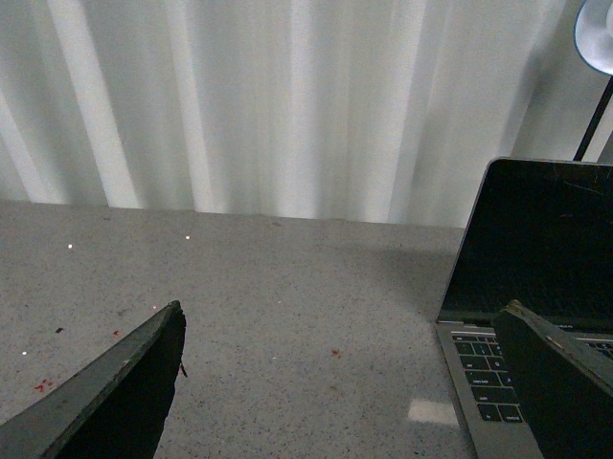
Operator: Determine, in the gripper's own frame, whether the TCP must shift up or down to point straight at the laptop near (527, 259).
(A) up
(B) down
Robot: B
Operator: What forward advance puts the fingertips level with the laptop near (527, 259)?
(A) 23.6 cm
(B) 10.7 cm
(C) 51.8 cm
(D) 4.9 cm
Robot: A
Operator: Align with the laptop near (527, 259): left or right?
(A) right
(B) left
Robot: A
